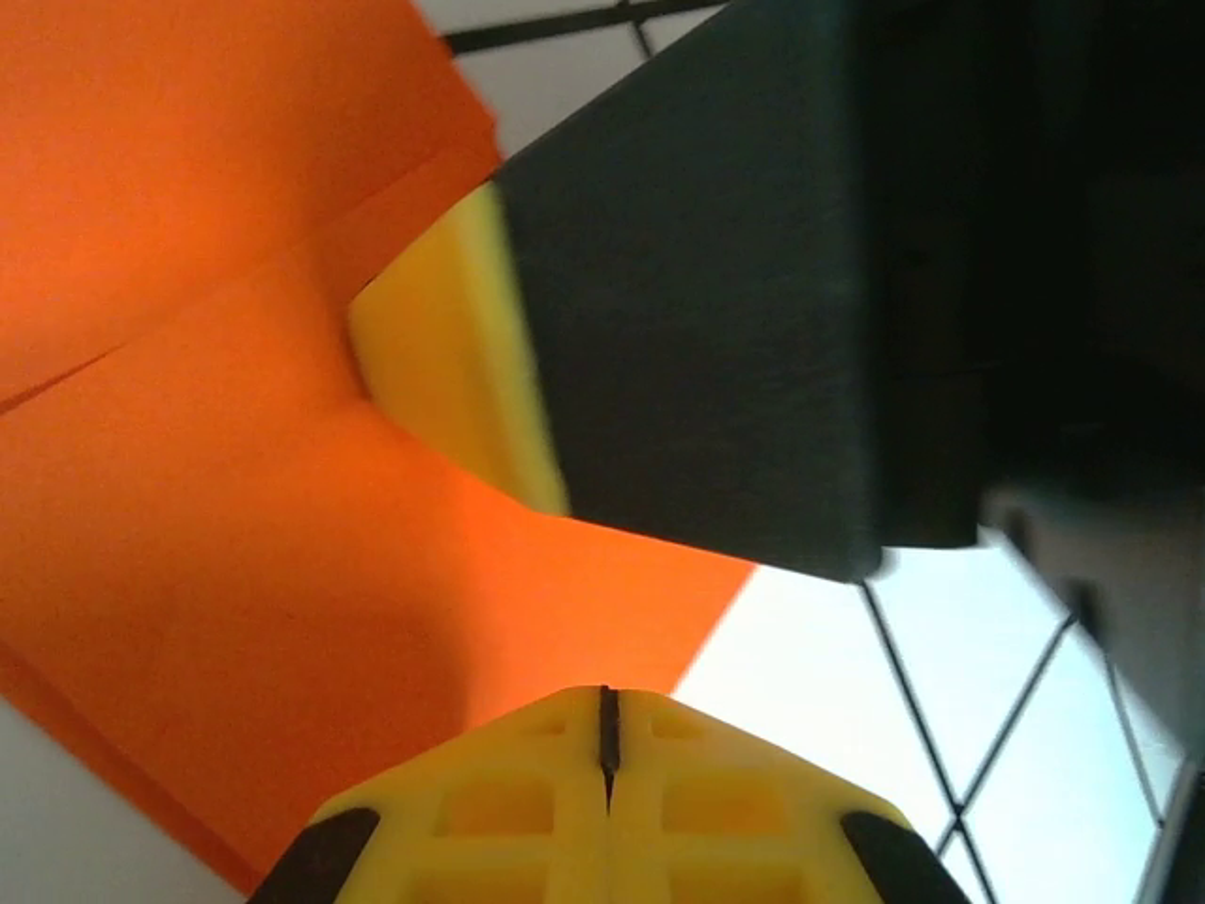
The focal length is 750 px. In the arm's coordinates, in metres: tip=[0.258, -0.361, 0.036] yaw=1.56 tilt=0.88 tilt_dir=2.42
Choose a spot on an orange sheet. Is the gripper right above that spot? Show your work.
Orange sheet: pixel (260, 601)
Going straight down, the gripper lands at: (506, 701)
Gap right in the picture ≈ -0.037 m
Gap up in the picture ≈ 0.016 m
Picture right, in the arm's axes = (cos(yaw), sin(yaw)) = (cos(1.56), sin(1.56)) = (0.011, 1.000)
Picture up, in the arm's axes = (-sin(yaw), cos(yaw)) = (-1.000, 0.011)
Move = gap right · picture right + gap up · picture up = -0.037 · (0.011, 1.000) + 0.016 · (-1.000, 0.011) = (-0.016, -0.037) m
Goal = tip + move = (0.258, -0.361) + (-0.016, -0.037) = (0.242, -0.398) m
Distance to move = √((-0.016)² + (-0.037)²) = 0.040 m
Lined up (within 0.02 m)? 0.040 ≥ 0.02, so no
